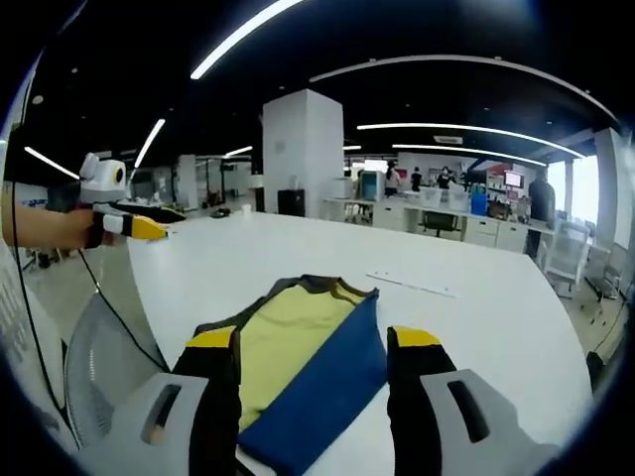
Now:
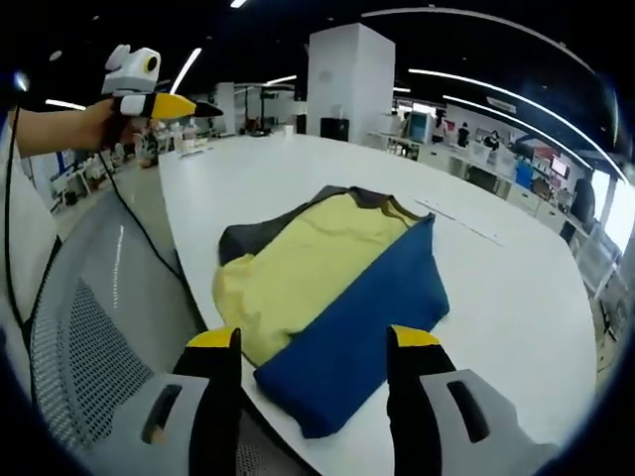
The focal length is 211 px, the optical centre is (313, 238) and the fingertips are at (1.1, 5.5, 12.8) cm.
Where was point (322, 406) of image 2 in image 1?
[291, 456]
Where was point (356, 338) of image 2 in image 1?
[312, 407]
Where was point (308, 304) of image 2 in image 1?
[270, 387]
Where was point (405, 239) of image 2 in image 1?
[352, 318]
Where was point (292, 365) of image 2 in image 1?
[265, 429]
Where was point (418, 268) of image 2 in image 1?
[363, 343]
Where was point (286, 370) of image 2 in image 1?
[260, 433]
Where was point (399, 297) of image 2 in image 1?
[346, 371]
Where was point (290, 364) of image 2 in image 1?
[263, 428]
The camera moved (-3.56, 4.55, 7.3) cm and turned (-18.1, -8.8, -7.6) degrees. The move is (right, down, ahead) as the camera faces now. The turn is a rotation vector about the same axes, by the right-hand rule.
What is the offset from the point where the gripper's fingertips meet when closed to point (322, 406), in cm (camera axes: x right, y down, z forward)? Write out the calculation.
Match in image 1: (291, 456)
Lens distortion: too large to triangulate
Depth: about 13.5 cm
Right of the camera: about 0.8 cm
Down from the camera: about 14.1 cm
Offset = (right, down, depth) - fingertips = (0.8, 14.1, 13.5) - (1.1, 5.5, 12.8) = (-0.3, 8.6, 0.7) cm
Would the fingertips close on that exact spot? no
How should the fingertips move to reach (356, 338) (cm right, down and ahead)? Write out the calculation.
Match in image 1: (312, 407)
Lens distortion: too large to triangulate
Depth: about 19.7 cm
Right of the camera: about 4.5 cm
Down from the camera: about 10.4 cm
Offset = (right, down, depth) - fingertips = (4.5, 10.4, 19.7) - (1.1, 5.5, 12.8) = (3.4, 4.9, 6.9) cm
Would the fingertips close on that exact spot? no
